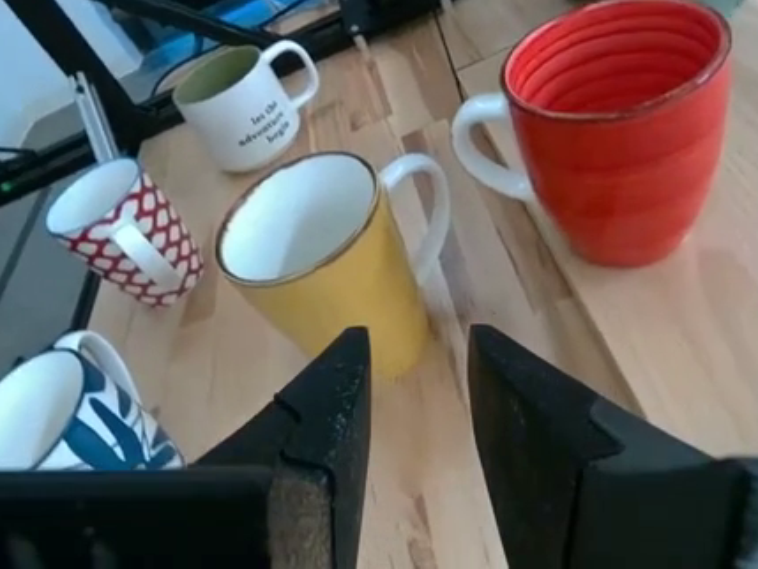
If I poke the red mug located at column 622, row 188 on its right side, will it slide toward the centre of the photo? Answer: yes
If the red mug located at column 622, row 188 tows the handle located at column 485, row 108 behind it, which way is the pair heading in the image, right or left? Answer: right
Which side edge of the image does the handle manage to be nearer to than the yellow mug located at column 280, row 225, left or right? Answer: right
